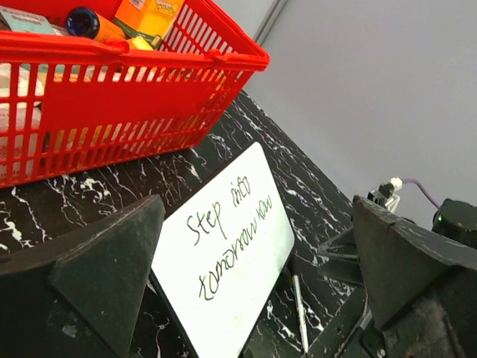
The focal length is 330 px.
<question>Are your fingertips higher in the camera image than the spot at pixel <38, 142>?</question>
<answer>no</answer>
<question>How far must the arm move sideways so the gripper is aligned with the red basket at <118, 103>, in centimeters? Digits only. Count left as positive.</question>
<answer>17.7</answer>
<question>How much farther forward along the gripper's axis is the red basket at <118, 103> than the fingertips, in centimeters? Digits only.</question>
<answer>24.0</answer>
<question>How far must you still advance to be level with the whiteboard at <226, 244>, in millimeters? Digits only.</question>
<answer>105</answer>
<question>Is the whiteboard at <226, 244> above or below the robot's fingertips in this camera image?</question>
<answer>below</answer>
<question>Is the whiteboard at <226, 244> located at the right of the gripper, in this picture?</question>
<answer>no</answer>
